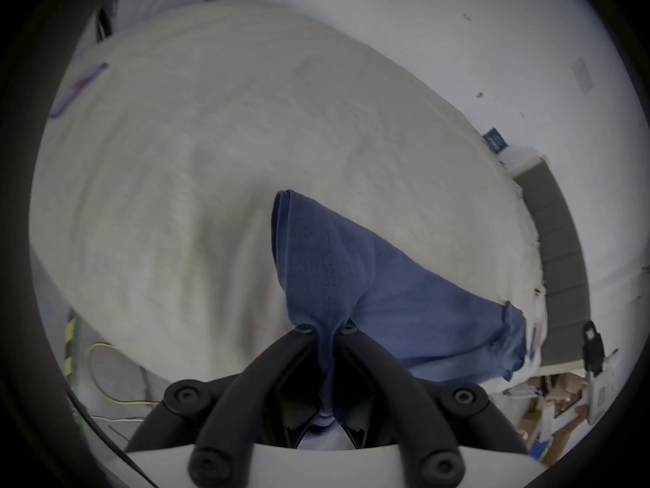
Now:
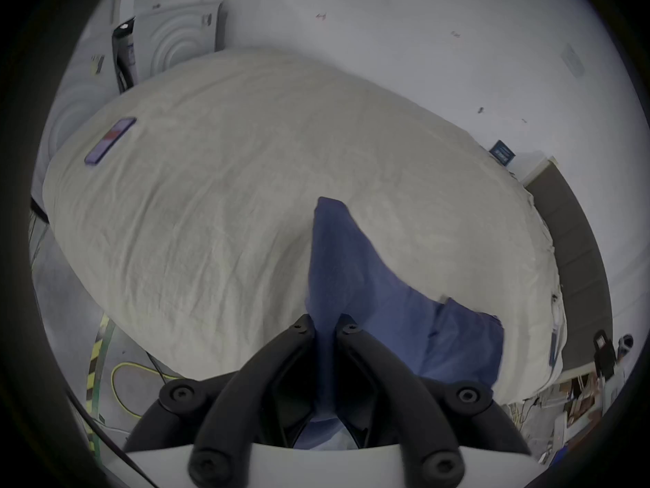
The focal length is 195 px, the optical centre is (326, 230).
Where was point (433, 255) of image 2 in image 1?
[437, 228]
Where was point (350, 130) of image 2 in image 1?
[351, 82]
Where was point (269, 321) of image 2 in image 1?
[252, 306]
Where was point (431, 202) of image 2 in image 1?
[433, 171]
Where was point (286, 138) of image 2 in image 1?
[278, 79]
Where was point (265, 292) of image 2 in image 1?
[245, 263]
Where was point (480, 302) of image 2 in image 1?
[476, 283]
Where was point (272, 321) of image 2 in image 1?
[256, 306]
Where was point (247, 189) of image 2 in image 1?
[226, 130]
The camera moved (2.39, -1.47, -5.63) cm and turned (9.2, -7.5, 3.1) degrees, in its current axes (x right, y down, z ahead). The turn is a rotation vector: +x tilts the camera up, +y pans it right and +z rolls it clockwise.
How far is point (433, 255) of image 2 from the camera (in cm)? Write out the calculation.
Same point in image 1: (437, 228)
Lens distortion: too large to triangulate
Estimated depth ≈ 30.9 cm
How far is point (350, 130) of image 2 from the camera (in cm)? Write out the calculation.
Same point in image 1: (351, 82)
Lens distortion: too large to triangulate
Estimated depth ≈ 41.1 cm
